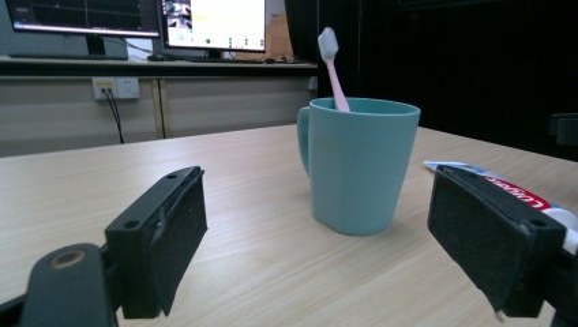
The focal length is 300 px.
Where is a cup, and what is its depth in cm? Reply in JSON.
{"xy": [356, 142], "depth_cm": 20.7}
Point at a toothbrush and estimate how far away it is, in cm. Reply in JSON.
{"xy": [326, 40], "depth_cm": 27.5}
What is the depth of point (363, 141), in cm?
20.5
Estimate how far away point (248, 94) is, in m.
1.619
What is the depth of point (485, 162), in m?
0.428
